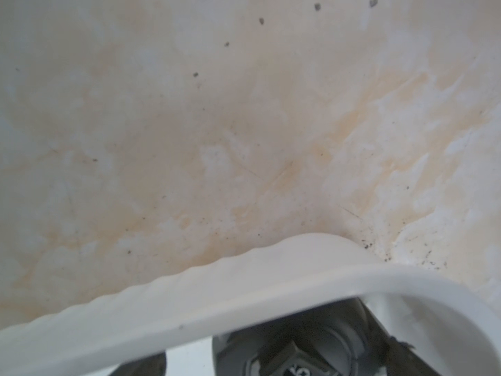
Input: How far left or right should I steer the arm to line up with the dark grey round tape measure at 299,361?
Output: right 1.2 centimeters
